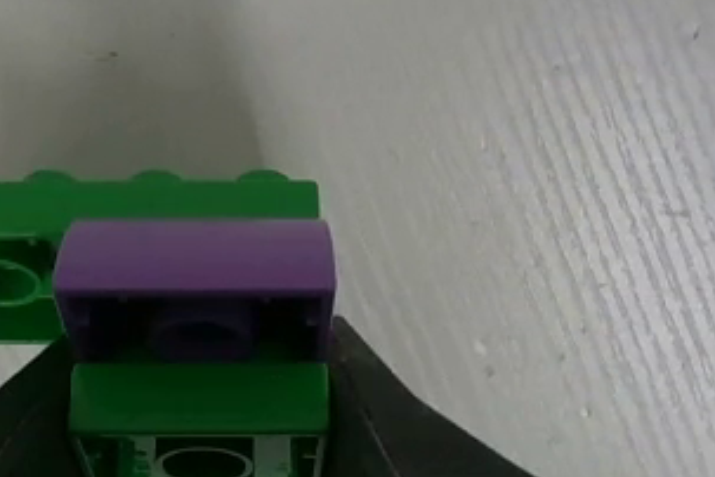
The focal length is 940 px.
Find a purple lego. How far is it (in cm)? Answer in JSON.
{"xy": [149, 289], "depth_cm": 10.7}
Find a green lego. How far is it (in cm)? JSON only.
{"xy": [201, 454], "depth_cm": 12.8}
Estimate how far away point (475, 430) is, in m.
0.167
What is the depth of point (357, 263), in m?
0.163
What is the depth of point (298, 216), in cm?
12.6
